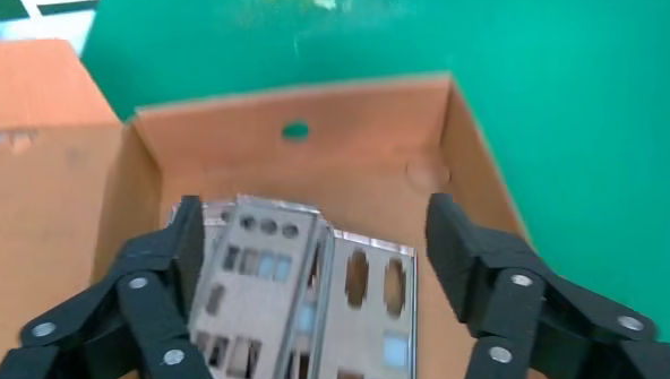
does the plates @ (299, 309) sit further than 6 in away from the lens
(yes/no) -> yes
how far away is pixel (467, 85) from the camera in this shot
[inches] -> approximately 13.3 in
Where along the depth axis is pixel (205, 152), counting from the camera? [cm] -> approximately 28.2 cm
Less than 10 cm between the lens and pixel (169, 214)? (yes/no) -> no
